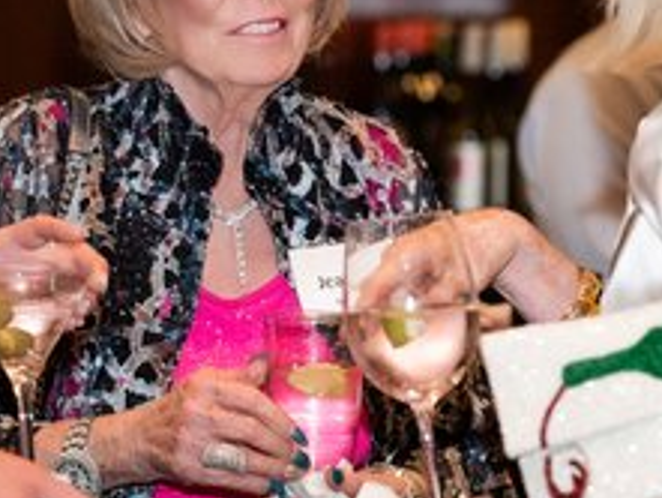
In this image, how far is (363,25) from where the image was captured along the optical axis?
17.6ft

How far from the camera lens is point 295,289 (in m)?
2.46

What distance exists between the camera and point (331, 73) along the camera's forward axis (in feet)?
17.2

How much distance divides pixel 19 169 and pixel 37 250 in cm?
36

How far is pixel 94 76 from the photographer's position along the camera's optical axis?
5275mm

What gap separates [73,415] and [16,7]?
114 inches

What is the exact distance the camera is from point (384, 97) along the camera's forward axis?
16.4 ft

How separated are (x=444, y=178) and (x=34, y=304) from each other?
2.76 meters

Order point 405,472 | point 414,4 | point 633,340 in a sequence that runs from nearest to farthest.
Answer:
point 633,340, point 405,472, point 414,4

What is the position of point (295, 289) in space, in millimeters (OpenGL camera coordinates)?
(-38, -43, -2461)

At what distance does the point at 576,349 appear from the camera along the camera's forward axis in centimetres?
181

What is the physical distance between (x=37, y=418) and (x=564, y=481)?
0.85m

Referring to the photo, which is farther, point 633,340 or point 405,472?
point 405,472

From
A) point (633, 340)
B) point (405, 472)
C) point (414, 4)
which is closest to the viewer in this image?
point (633, 340)

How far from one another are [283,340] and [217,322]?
36cm

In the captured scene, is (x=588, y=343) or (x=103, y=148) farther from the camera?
(x=103, y=148)

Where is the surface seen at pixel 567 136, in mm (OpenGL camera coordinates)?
(433, 206, -4268)

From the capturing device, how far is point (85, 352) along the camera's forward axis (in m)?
2.49

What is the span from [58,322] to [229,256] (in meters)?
0.44

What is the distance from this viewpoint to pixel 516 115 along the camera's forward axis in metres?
4.96

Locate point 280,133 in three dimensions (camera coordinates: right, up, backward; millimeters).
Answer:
(-57, 130, -2611)

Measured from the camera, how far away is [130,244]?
98.9 inches

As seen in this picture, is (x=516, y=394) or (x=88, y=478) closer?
(x=516, y=394)
